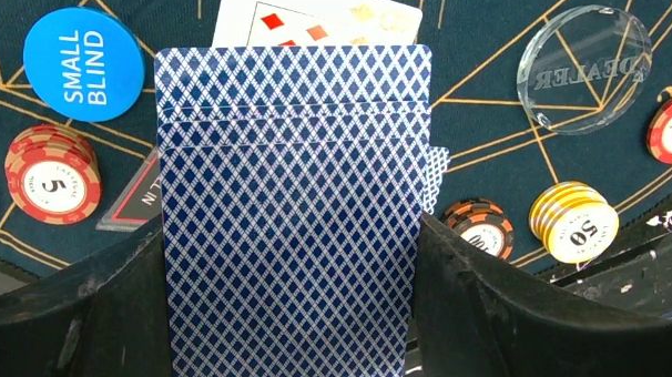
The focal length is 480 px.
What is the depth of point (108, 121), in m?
0.221
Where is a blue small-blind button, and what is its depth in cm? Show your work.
Location: (83, 64)
Edges: (64, 115), (102, 13)
Span in the image = √((102 − 64)² + (115 − 13)²) = 109 px
Actual span ≈ 4.9 cm
Distance from the camera = focal length × actual span / span in the image = 480 × 4.9 / 109 = 21.6 cm
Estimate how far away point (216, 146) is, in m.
0.105
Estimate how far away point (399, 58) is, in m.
0.111
